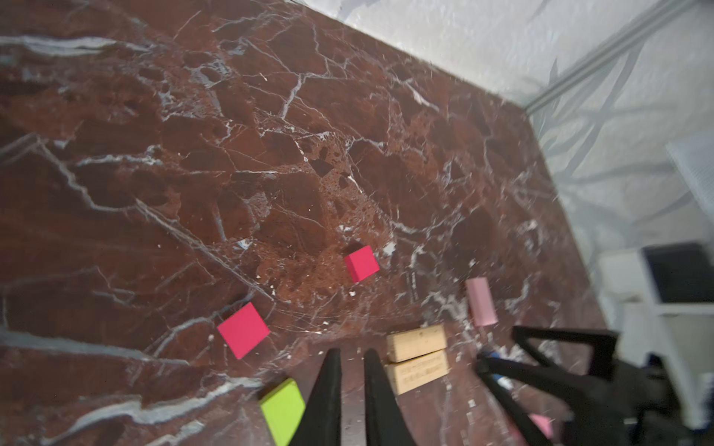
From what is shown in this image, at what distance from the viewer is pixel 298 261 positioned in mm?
263

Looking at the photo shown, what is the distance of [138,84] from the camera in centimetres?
24.2

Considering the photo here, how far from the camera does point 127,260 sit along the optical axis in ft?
0.650

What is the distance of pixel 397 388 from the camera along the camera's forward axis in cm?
25.9

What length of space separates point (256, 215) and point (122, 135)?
12.9cm

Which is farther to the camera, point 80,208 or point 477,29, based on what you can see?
point 477,29

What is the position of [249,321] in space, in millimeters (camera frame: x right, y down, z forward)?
(-90, 78, 212)

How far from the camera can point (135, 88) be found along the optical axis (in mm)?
240

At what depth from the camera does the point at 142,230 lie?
0.209 metres

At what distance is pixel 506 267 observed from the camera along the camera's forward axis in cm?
43.5

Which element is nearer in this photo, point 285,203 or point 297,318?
point 297,318

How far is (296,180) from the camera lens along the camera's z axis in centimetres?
29.2

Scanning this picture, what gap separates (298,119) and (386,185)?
14.4cm

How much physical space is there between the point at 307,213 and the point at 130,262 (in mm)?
156

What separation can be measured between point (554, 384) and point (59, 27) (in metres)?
0.474

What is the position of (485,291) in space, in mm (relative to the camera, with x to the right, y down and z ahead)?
(191, 95, 366)

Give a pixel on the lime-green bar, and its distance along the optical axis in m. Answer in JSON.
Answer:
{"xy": [283, 409], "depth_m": 0.204}

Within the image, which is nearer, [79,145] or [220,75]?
[79,145]
